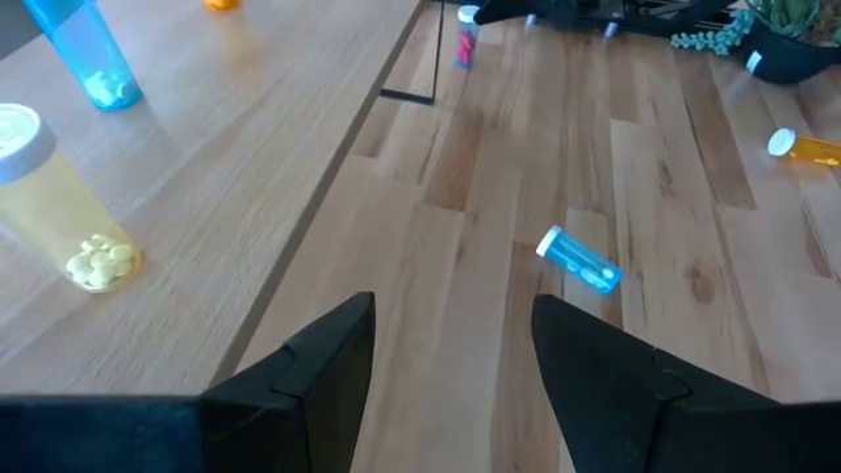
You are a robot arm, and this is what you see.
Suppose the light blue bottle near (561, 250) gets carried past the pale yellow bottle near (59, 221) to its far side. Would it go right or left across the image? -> Left
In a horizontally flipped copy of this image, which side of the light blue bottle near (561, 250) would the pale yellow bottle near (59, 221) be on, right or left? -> Right
